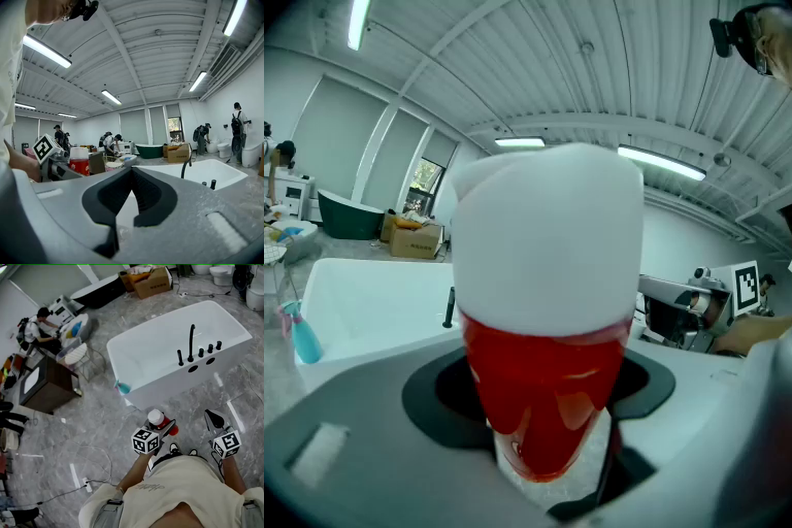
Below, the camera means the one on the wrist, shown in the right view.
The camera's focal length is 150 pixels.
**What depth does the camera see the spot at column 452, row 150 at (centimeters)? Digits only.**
316

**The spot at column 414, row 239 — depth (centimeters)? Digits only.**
222

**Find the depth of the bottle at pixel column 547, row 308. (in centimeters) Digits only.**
9

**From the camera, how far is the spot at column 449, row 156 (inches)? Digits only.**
125

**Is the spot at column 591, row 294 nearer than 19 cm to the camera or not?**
yes

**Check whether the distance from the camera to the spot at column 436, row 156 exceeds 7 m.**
no

